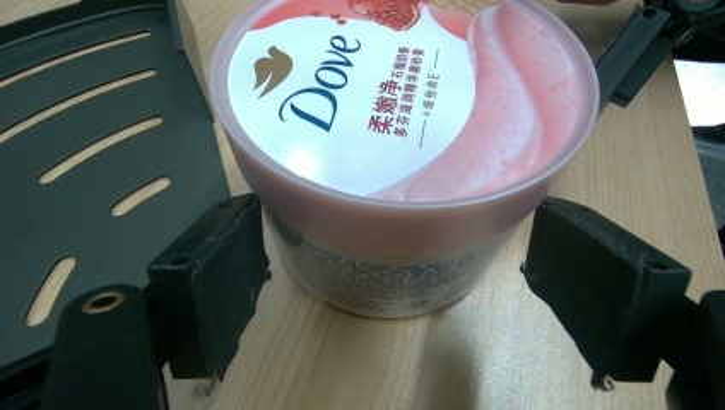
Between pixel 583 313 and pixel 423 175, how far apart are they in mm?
44

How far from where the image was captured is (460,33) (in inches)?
3.40

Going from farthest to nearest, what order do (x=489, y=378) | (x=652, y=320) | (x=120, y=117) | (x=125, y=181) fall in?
(x=120, y=117) > (x=125, y=181) > (x=489, y=378) > (x=652, y=320)

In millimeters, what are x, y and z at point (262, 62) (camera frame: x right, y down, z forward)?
(-22, -31, 80)

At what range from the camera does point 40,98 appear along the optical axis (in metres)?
0.187

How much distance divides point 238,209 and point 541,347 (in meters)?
0.107

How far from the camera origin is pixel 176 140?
172 millimetres

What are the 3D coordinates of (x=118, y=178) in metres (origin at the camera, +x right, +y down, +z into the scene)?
(-0.105, -0.012, 0.159)

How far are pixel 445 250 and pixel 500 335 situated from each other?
0.219ft

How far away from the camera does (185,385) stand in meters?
0.099

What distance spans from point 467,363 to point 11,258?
16.9cm

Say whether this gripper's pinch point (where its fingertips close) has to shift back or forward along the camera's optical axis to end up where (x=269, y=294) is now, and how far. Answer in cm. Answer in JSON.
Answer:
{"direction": "forward", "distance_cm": 1.9}

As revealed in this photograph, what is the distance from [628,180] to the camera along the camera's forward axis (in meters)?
0.165

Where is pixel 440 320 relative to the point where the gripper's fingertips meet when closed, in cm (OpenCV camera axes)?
(1.7, 3.2, 1.5)

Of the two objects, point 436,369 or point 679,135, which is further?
point 679,135

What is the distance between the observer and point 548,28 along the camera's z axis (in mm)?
86

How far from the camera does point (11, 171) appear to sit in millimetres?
160

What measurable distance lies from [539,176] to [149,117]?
181mm

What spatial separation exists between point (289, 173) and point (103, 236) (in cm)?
11.7

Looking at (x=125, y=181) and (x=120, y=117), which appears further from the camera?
(x=120, y=117)

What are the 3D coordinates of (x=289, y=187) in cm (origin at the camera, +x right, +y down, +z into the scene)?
(-1.3, -0.3, 6.7)

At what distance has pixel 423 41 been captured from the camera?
0.085m

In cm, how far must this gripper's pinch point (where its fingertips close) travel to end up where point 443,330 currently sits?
4.1

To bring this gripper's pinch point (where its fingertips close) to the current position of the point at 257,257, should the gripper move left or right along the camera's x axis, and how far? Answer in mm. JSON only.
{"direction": "left", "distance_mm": 35}

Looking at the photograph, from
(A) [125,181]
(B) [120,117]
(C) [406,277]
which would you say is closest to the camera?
(C) [406,277]

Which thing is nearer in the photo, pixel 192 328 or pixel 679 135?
pixel 192 328

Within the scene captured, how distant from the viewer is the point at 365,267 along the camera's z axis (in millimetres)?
83
